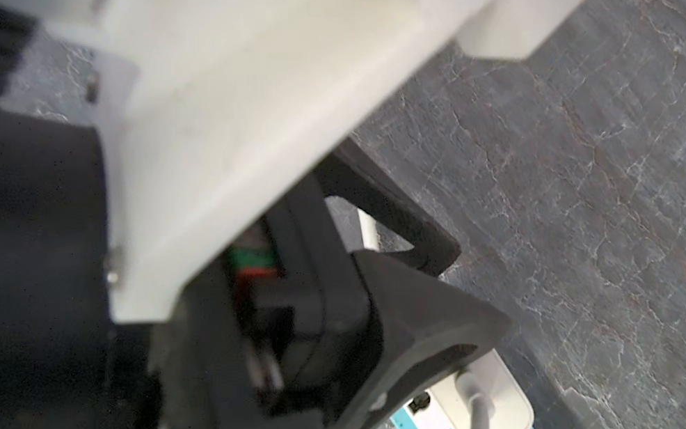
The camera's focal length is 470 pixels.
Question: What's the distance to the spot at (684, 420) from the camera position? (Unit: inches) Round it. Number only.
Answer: 8

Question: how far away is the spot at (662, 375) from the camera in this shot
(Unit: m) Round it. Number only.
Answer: 0.21

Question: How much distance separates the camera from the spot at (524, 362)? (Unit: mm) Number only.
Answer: 220

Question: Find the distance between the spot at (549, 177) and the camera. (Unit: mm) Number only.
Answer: 237

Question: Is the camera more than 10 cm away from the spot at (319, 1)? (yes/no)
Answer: no

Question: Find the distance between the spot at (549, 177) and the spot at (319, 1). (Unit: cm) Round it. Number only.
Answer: 21

